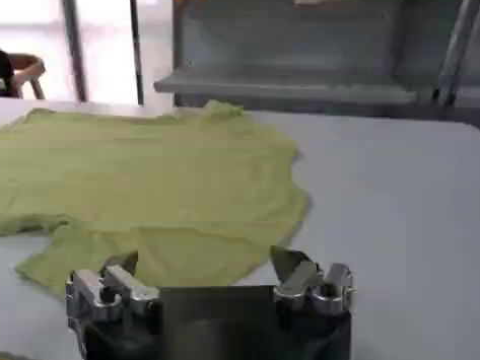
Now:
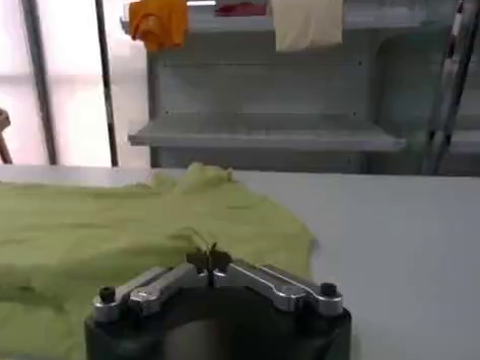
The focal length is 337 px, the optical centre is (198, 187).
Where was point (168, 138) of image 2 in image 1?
[191, 86]
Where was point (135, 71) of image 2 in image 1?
[161, 21]
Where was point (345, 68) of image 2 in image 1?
[367, 21]
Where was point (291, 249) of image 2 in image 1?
[277, 162]
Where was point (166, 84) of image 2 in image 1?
[191, 34]
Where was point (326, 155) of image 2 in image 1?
[341, 108]
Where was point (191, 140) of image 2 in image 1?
[212, 88]
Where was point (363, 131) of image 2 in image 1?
[377, 85]
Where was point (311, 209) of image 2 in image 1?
[300, 139]
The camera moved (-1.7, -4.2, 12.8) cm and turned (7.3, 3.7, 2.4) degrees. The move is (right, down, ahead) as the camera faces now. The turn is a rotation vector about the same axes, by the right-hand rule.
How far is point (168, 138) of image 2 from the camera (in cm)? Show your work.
Same point in image 1: (191, 86)
Lens distortion: small
With the camera's turn undone = (191, 86) rotated by (-7.3, -3.7, -2.4) degrees = (166, 132)
Parallax in y = 132 − 138 = -6 px, too small to triangulate
Depth ≈ 114.1 cm
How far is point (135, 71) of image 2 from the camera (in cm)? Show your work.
Same point in image 1: (161, 21)
Lens distortion: small
With the camera's turn undone = (161, 21) rotated by (-7.3, -3.7, -2.4) degrees = (135, 72)
Parallax in y = 72 − 71 = 1 px, too small to triangulate
Depth ≈ 152.8 cm
